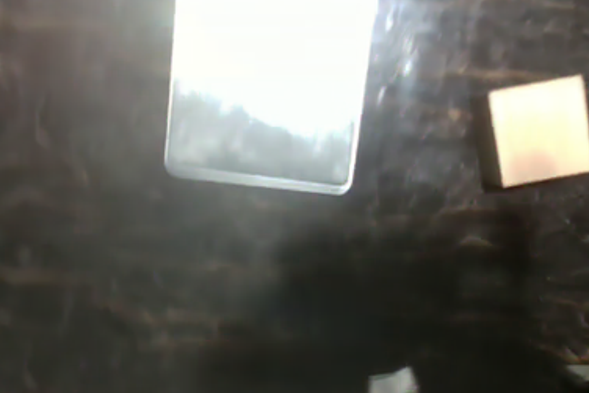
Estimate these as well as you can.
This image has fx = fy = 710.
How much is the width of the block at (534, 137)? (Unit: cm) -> 5.5 centimetres
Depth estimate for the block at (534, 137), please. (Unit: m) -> 0.366 metres
